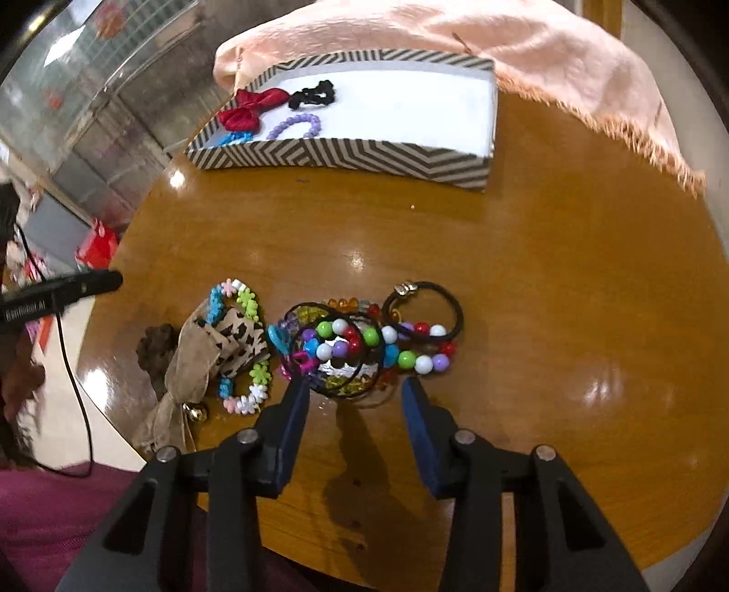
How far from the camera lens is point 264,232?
21.4cm

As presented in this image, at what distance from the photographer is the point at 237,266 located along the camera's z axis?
8.19 inches

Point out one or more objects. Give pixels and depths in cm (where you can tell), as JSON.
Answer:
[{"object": "flower bracelet", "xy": [246, 351]}, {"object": "striped tray", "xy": [337, 157], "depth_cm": 20.3}, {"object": "leopard bow", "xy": [219, 360], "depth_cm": 14.9}]

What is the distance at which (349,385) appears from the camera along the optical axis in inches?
5.84

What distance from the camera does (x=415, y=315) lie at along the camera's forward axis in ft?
0.528

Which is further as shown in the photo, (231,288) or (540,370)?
(231,288)

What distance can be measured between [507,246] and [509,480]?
0.148 m

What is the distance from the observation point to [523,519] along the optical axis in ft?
0.168

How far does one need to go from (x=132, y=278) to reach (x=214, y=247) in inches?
5.50

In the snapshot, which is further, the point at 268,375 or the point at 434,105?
the point at 434,105

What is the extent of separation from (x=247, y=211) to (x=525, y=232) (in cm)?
22.9

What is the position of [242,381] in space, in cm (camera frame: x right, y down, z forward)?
(-7.3, 4.6, 17.0)

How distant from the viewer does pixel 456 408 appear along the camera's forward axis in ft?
0.451

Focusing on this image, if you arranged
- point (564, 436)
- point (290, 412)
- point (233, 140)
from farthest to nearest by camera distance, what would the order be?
1. point (233, 140)
2. point (564, 436)
3. point (290, 412)

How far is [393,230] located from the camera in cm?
18.6

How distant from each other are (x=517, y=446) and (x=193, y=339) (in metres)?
0.193

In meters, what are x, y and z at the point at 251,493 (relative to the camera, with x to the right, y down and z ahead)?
(-0.028, 0.051, 0.062)

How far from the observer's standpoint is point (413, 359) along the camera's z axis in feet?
0.458
